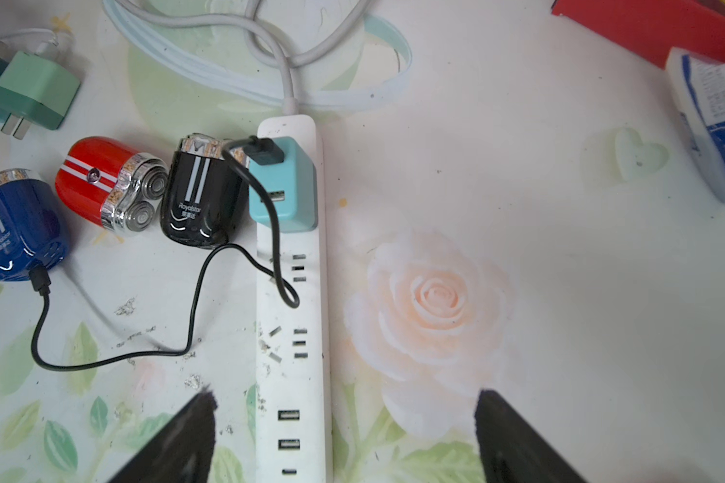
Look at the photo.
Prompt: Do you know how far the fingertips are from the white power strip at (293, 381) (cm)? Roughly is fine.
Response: 11 centimetres

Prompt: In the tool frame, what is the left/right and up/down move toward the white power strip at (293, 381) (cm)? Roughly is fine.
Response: left 3 centimetres, then down 7 centimetres

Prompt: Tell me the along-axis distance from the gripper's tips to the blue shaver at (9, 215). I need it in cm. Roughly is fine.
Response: 14 centimetres

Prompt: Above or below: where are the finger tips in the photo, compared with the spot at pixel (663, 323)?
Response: below

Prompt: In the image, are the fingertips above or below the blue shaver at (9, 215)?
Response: below

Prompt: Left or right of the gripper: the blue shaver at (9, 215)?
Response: left

